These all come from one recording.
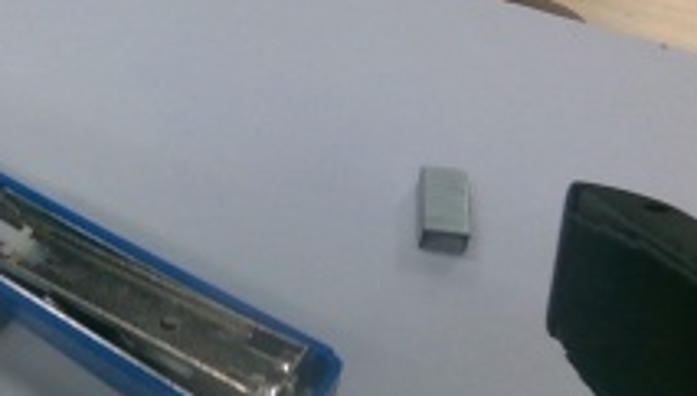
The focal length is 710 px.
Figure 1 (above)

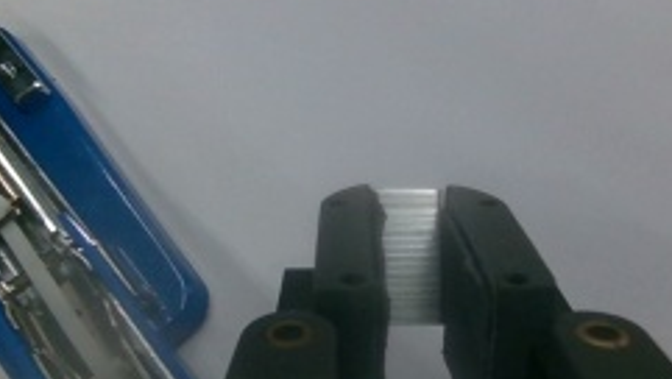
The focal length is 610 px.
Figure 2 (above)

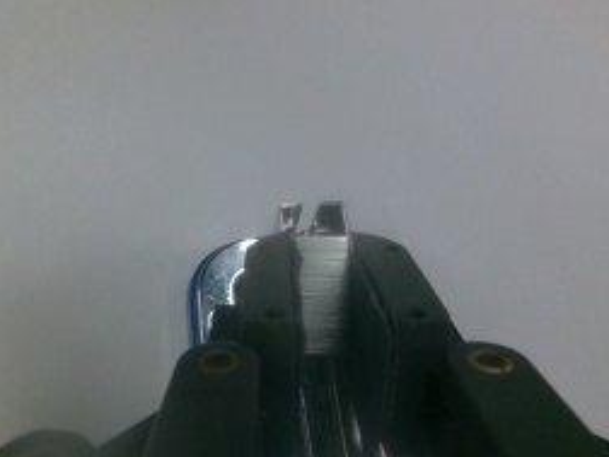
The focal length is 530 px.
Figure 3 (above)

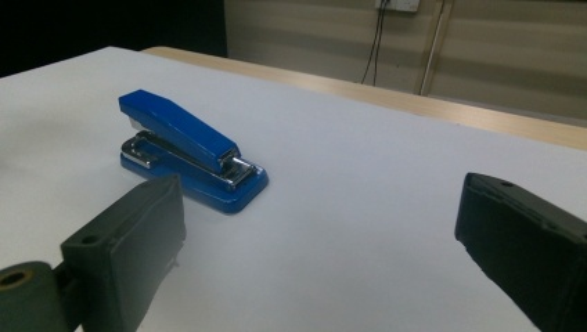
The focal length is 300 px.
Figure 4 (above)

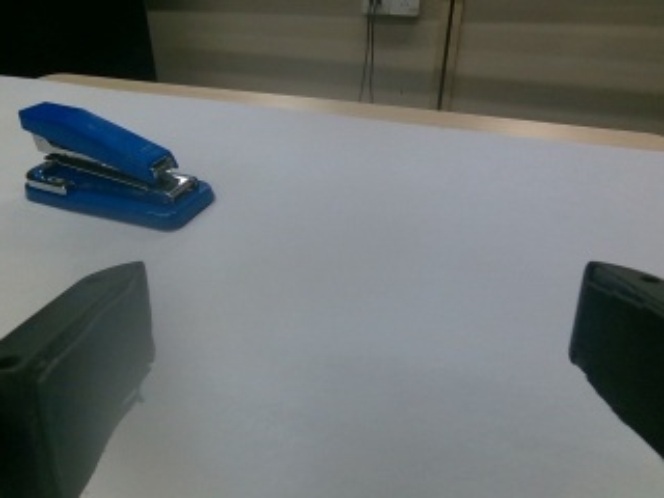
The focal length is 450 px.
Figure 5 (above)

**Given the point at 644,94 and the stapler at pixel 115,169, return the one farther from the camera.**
It would be the point at 644,94.

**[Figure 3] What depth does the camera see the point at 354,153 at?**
6.8 inches from the camera.

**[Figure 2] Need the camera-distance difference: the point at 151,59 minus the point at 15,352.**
It's 2.0 inches deeper.

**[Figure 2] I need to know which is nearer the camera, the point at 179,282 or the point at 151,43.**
The point at 179,282, it seems.

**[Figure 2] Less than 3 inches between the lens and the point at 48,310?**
No

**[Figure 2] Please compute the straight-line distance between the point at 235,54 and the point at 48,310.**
I'd say 4.0 inches.

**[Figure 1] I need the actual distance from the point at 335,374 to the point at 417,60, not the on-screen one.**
The distance is about 5.8 inches.

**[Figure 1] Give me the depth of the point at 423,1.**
It's 11.0 inches away.

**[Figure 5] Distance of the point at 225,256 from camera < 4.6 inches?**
No

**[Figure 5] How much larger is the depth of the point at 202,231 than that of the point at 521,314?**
About 2.4 inches further away.

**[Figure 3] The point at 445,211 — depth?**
6.5 inches, roughly.

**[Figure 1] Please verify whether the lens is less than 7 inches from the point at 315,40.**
No

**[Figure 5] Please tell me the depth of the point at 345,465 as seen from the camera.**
Roughly 6.2 inches.

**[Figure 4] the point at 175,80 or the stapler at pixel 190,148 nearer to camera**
Looks like the stapler at pixel 190,148.

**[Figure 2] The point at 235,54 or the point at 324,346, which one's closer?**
That would be the point at 324,346.

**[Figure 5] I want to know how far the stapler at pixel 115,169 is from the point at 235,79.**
It comes to 56.1 inches.

